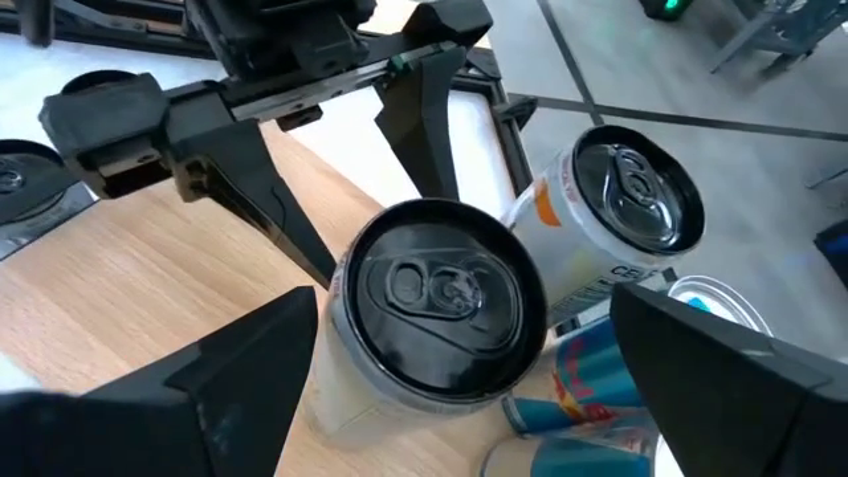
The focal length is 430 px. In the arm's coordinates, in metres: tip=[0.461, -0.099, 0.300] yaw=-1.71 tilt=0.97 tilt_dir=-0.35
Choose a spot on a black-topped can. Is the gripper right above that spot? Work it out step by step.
Black-topped can: pixel (444, 298)
Going straight down, the gripper lands at: (463, 310)
Offset right in the picture ≈ -0.006 m
Offset up in the picture ≈ 0.003 m
Picture right, in the arm's axes = (cos(yaw), sin(yaw)) = (cos(-1.71), sin(-1.71)) = (-0.139, -0.990)
Picture up, in the arm's axes = (-sin(yaw), cos(yaw)) = (0.990, -0.139)
Move = offset right * picture right + offset up * picture up = -0.006 * (-0.139, -0.990) + 0.003 * (0.990, -0.139) = (0.004, 0.006) m
New position = tip + move = (0.461, -0.099) + (0.004, 0.006) = (0.465, -0.093) m
Length of the move = sqrt(0.004^2 + 0.006^2) = 0.007 m
Lined up (within 0.02 m)? 0.007 < 0.02, so yes
